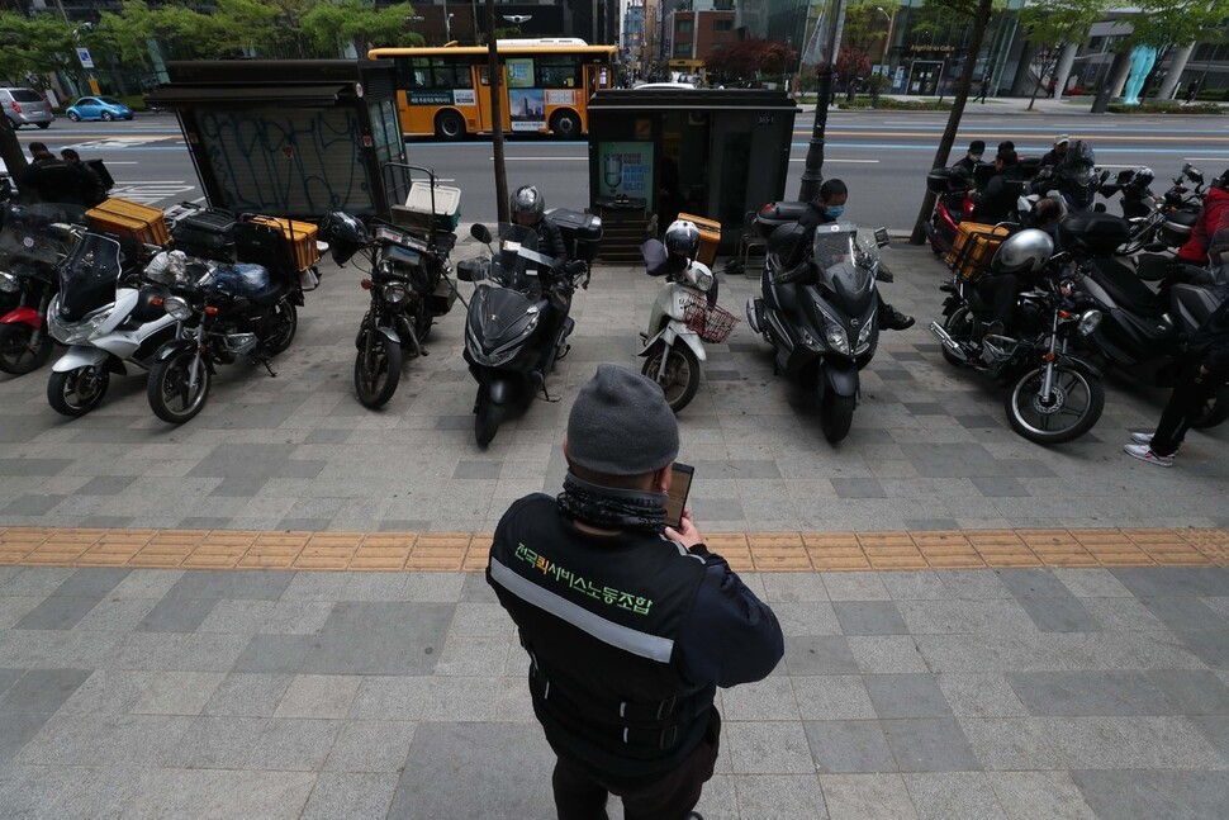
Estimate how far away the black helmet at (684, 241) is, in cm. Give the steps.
Edges: (682, 219), (682, 257)
True span ≈ 32.3 cm
Span in pixels = 257 - 219 = 38 px
Focal length ≈ 600 px
Distance from the camera = focal length × true span / span in pixels = 600 × 32.3 / 38 = 510.0 cm
